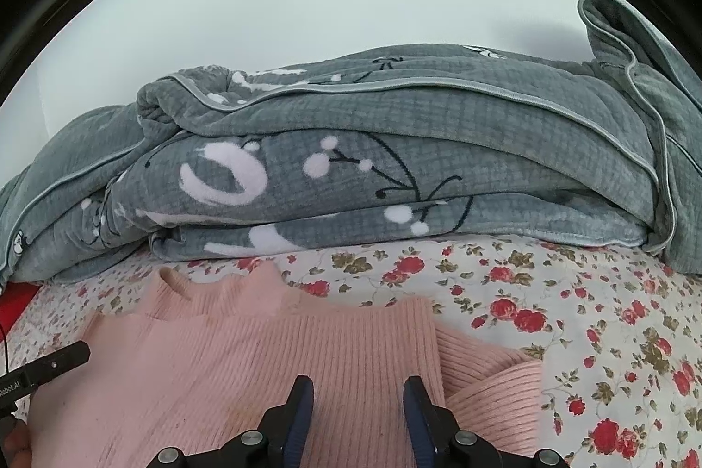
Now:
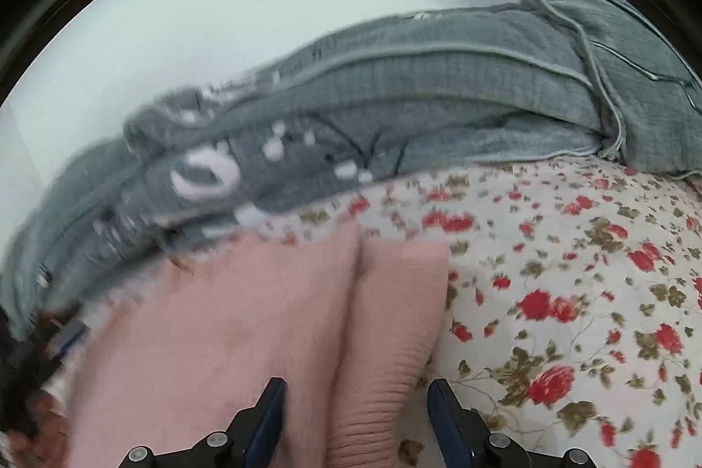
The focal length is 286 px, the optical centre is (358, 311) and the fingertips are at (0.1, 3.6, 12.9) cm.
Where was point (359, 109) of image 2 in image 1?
[432, 145]
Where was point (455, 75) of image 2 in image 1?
[548, 139]
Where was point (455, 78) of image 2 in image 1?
[547, 142]
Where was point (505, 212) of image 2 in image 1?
[574, 312]
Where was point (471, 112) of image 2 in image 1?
[544, 180]
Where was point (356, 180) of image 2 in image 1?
[408, 229]
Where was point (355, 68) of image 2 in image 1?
[441, 96]
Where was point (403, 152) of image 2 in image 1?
[468, 209]
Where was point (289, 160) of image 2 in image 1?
[333, 184]
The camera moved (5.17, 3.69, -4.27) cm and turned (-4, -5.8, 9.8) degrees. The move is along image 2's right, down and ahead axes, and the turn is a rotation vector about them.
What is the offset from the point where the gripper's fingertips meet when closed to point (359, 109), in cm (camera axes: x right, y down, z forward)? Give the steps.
Same point in image 1: (432, 145)
Lens distortion: too large to triangulate
Depth by eye ≈ 21.7 cm
Right of the camera ≈ 0.1 cm
Down from the camera ≈ -18.7 cm
From the fingertips = (right, down, depth) − fingertips = (0.1, -18.7, 21.7) − (0.1, 3.6, 12.9) = (0.0, -22.3, 8.8) cm
Between the fingers? no
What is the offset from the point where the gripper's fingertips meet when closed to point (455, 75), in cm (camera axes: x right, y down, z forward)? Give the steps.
Same point in image 1: (548, 139)
Lens distortion: too large to triangulate
Depth by eye ≈ 17.5 cm
Right of the camera ≈ 8.4 cm
Down from the camera ≈ -20.6 cm
From the fingertips = (right, down, depth) − fingertips = (8.4, -20.6, 17.5) − (0.1, 3.6, 12.9) = (8.3, -24.2, 4.6) cm
Between the fingers? no
